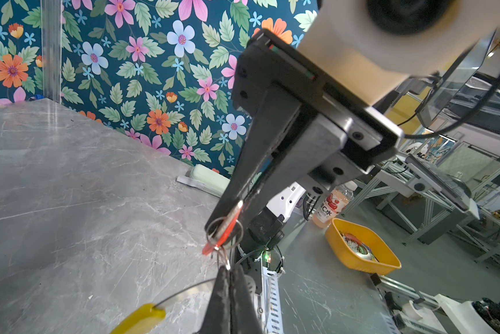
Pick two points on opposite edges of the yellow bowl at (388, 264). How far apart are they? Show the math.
Real span ~ 25.8 cm
Opposite edges: (325, 237), (399, 260)
Apparent span = sqrt((399 - 325)**2 + (260 - 237)**2) = 77 px
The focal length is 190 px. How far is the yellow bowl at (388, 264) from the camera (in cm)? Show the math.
Depth = focal length * real span / apparent span = 190 * 25.8 / 77 = 63.7 cm
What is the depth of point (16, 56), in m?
0.543
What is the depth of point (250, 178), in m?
0.102
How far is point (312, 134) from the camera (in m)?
0.100
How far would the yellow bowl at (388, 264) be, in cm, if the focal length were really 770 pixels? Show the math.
Depth = focal length * real span / apparent span = 770 * 25.8 / 77 = 258.0 cm
